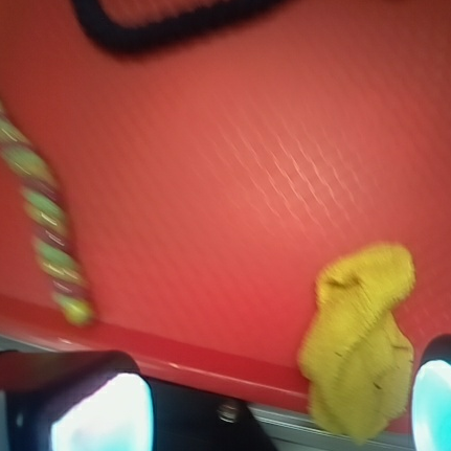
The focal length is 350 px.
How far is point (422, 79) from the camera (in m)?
0.223
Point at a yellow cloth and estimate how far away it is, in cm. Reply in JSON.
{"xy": [356, 357], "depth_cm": 18.9}
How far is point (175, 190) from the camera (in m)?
0.220
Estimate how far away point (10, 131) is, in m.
0.223
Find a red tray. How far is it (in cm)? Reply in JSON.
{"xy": [227, 161], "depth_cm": 22.1}
